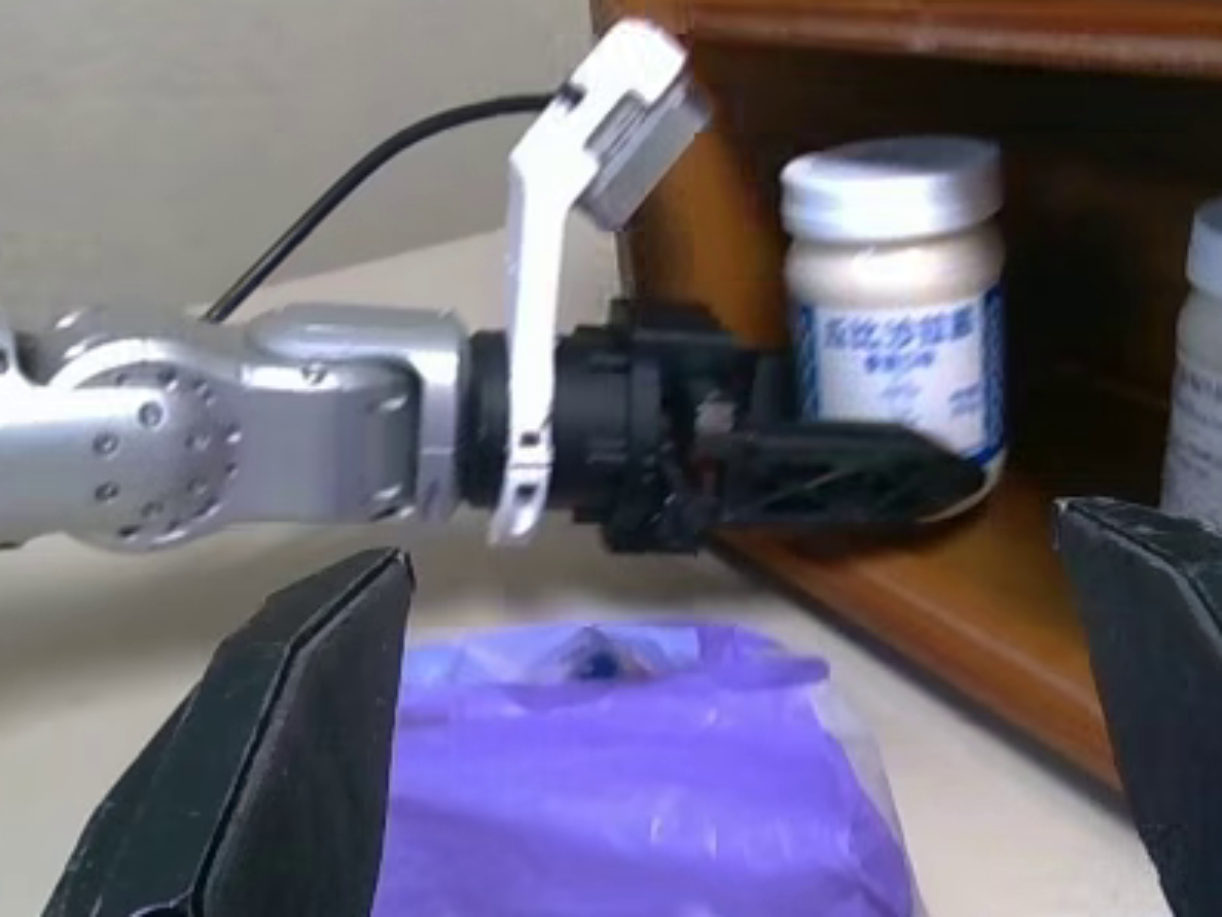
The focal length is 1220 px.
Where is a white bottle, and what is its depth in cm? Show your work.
Pixel: (893, 260)
Opposite edges: (793, 314), (999, 311)
Apparent span = √((999 − 793)² + (314 − 311)²) = 206 px
Actual span ≈ 5.2 cm
Distance from the camera = focal length × actual span / apparent span = 1220 × 5.2 / 206 = 30.8 cm
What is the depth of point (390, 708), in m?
0.105
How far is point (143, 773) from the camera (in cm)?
7.6
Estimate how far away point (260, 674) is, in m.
0.084
